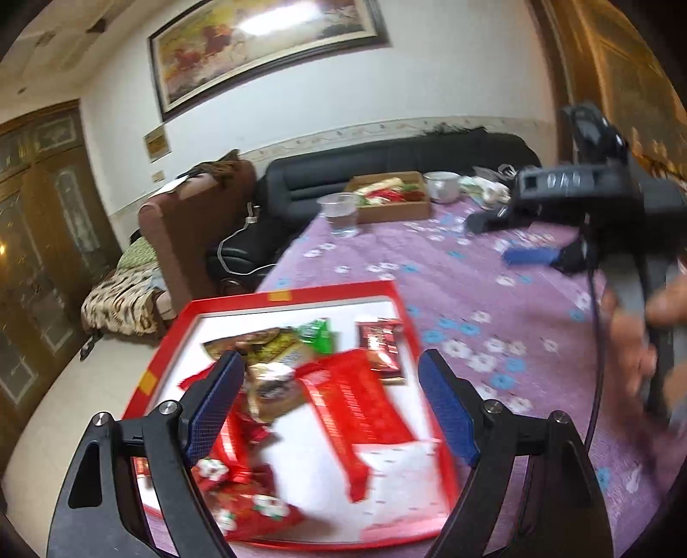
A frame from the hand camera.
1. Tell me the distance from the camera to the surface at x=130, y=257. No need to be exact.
78 inches
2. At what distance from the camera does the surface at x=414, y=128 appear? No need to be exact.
59 inches
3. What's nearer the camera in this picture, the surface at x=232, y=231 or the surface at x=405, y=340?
the surface at x=405, y=340
